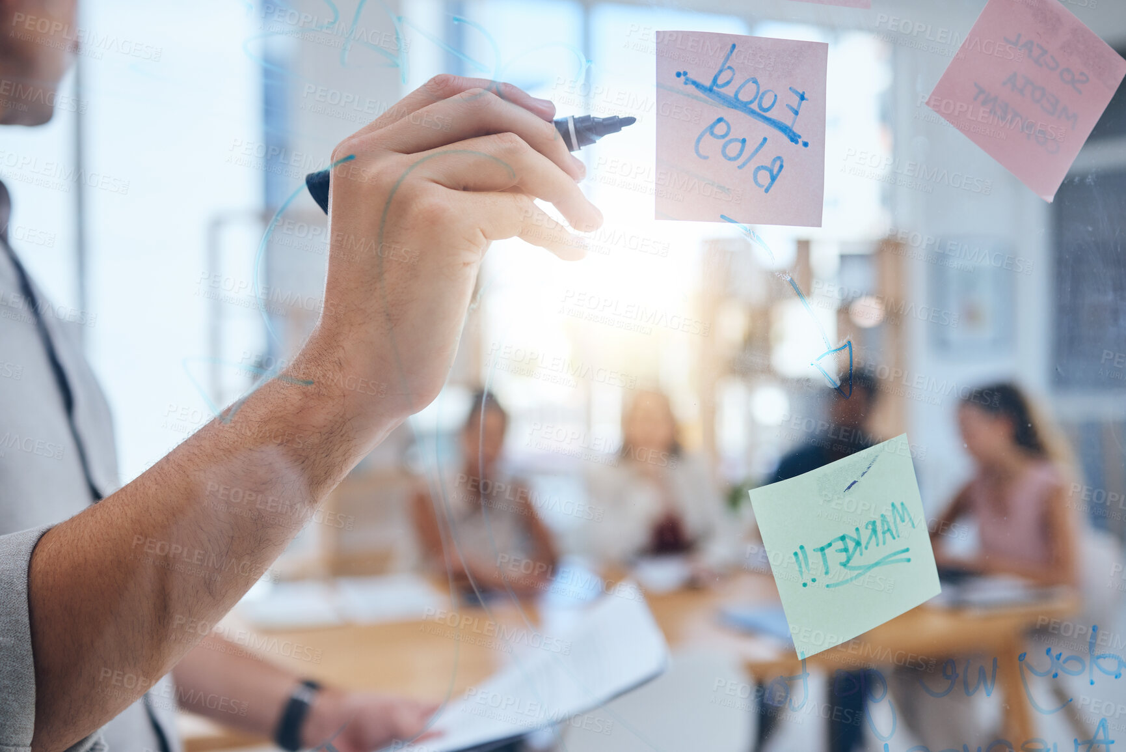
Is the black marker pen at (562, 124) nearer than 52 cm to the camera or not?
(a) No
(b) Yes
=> (b) Yes
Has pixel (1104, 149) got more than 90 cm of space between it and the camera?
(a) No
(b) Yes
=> (a) No
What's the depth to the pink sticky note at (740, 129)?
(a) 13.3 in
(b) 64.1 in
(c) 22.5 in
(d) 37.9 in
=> (a) 13.3 in
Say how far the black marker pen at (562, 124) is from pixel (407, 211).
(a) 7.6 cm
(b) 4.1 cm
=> (a) 7.6 cm
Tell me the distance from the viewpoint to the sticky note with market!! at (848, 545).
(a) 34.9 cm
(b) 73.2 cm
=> (a) 34.9 cm
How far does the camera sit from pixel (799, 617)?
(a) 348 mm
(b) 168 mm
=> (a) 348 mm
